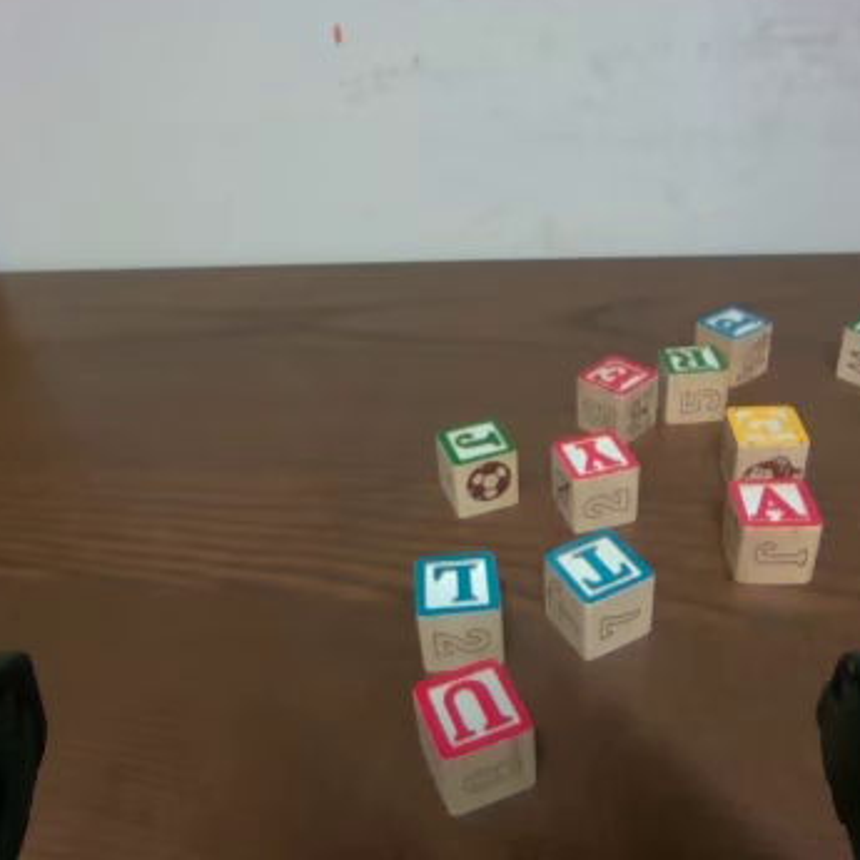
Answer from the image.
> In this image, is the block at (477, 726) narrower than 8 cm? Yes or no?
yes
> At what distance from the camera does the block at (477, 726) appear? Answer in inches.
9.6 in
